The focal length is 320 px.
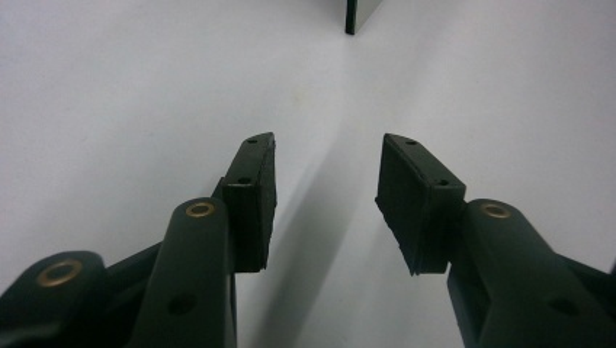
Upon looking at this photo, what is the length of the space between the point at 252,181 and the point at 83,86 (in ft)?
0.35

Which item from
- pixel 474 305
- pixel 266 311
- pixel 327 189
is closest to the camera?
pixel 474 305

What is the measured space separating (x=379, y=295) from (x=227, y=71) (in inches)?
4.67

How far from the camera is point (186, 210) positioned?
2.94 inches

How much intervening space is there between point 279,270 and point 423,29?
15.3 cm

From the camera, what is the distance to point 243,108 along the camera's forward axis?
143 millimetres

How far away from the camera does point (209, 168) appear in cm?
12.9

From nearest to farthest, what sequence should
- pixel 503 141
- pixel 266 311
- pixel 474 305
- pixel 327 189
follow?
pixel 474 305, pixel 266 311, pixel 327 189, pixel 503 141

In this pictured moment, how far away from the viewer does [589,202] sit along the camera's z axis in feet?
0.50

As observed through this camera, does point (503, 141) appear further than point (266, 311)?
Yes

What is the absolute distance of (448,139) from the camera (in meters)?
0.15

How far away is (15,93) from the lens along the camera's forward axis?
12.9 centimetres

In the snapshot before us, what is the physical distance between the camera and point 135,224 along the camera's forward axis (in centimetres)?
11.7

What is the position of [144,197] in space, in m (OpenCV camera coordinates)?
(-0.063, 0.010, 0.121)

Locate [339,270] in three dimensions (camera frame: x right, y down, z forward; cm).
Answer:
(1.3, 3.8, 12.2)

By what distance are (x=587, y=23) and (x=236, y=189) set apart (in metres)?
0.26

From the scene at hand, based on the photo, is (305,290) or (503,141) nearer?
(305,290)

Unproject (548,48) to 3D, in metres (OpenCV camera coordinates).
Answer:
(0.146, -0.075, 0.188)

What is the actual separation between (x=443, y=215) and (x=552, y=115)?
0.14 meters

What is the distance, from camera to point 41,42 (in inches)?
5.47

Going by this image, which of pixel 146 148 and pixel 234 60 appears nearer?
pixel 146 148

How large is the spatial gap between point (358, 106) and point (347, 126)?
1.3 cm

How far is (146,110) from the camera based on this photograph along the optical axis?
5.30 inches
